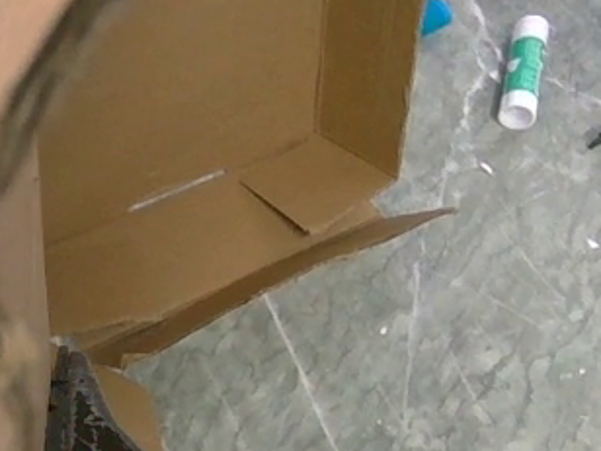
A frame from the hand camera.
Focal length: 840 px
(1) What is the Euclidean distance between the spot at (145,129) and the spot at (473,321)?
[A] 37.7 cm
[B] 26.7 cm
[C] 18.8 cm
Solution: [C] 18.8 cm
(2) In three-dimensional space, how far apart are the spot at (408,303) and the spot at (313,207)?
[A] 6.8 cm
[B] 29.4 cm
[C] 14.1 cm
[D] 61.1 cm
Solution: [A] 6.8 cm
(3) In the actual world, the spot at (586,102) is how far from the spot at (100,422)?
[A] 50.5 cm
[B] 24.7 cm
Solution: [A] 50.5 cm
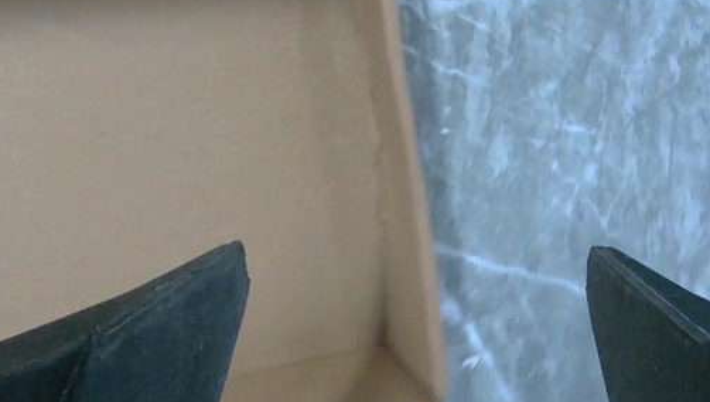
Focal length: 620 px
(4) What is the Euclidean distance between the spot at (692,16) and the spot at (136,307)?
[A] 28.8 cm
[B] 61.2 cm
Solution: [A] 28.8 cm
(5) In three-dimensional space, how far apart are the spot at (286,96) and the spot at (518,261)?
[A] 6.9 cm
[B] 26.3 cm
[C] 13.4 cm
Solution: [C] 13.4 cm
(6) In the actual world, the spot at (293,118) is how far from the spot at (252,55)?
[A] 13.4 cm
[B] 6.4 cm
[C] 3.0 cm
[D] 28.0 cm
Solution: [C] 3.0 cm
